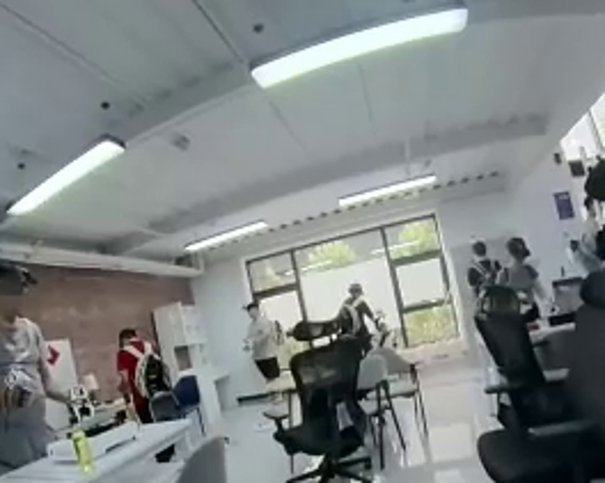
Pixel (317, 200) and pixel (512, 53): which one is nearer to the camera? Pixel (512, 53).
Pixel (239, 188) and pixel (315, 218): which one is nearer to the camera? Pixel (239, 188).
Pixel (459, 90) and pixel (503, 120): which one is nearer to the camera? Pixel (459, 90).
